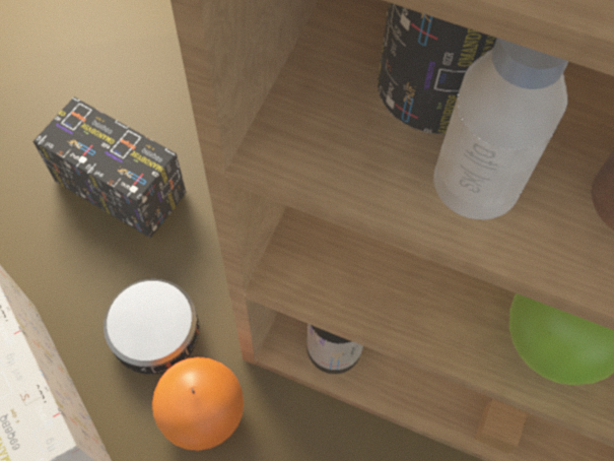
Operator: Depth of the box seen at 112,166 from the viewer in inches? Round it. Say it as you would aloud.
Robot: twenty-nine inches
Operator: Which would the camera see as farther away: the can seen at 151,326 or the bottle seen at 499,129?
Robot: the can
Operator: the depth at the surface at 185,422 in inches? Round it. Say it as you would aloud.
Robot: twenty-five inches
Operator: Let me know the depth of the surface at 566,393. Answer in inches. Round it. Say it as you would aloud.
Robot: twenty-one inches
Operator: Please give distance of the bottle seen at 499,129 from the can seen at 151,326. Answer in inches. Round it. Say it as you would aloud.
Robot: eighteen inches
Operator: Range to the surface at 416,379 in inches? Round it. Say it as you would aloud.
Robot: twenty-eight inches
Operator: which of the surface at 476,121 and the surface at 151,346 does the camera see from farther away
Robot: the surface at 151,346
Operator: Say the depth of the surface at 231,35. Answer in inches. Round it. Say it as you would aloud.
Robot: fourteen inches
